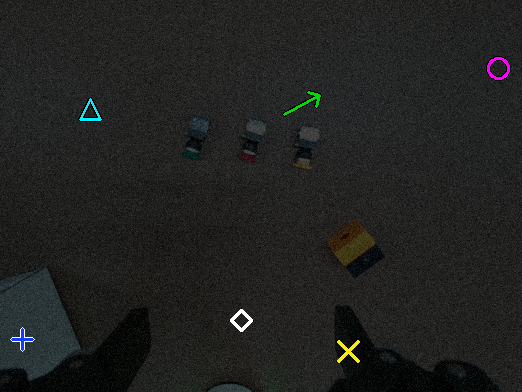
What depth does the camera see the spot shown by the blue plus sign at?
About 21.5 inches
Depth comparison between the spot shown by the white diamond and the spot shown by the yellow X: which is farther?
The spot shown by the white diamond
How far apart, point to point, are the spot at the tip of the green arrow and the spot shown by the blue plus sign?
About 27.1 inches
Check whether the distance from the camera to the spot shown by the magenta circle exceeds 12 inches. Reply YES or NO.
YES
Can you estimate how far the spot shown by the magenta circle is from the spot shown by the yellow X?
About 26.6 inches
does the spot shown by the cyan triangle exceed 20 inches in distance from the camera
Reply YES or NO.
YES
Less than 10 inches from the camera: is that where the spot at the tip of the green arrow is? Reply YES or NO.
NO
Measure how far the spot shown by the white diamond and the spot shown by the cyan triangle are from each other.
About 20.6 inches
